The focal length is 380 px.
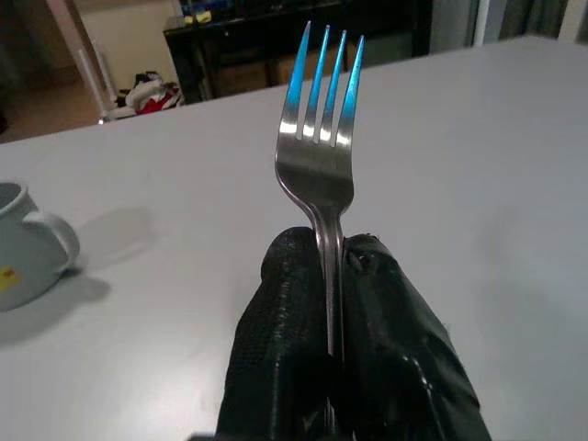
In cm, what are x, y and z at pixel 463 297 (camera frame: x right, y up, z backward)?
(11.1, -5.0, -24.9)

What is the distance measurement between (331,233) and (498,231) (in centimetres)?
24.7

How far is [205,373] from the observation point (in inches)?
8.90

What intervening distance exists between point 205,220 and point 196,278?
83 millimetres

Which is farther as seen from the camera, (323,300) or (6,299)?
(6,299)

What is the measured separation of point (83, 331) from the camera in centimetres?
26.9

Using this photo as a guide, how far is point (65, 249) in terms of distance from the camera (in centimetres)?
29.1

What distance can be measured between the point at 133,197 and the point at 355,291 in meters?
0.409

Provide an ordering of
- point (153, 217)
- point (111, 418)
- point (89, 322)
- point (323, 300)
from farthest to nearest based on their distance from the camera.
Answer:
point (153, 217) → point (89, 322) → point (111, 418) → point (323, 300)

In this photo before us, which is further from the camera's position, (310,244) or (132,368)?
(132,368)

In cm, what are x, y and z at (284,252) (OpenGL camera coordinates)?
(-0.3, -0.7, -8.3)

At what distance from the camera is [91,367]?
0.791 ft

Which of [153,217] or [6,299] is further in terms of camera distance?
[153,217]

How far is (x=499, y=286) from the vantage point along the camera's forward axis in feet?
0.829

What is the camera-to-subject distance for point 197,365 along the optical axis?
0.232 meters

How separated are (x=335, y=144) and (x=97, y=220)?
1.155 ft

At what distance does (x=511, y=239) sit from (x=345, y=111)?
0.220m

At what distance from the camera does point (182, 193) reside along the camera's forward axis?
42.1 centimetres

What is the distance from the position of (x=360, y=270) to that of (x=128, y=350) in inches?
8.96

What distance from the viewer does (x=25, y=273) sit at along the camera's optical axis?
0.937 feet

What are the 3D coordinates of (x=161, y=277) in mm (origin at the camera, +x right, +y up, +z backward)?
(-114, -45, -306)

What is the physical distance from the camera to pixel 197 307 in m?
0.274

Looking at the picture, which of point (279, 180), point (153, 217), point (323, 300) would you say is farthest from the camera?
point (153, 217)
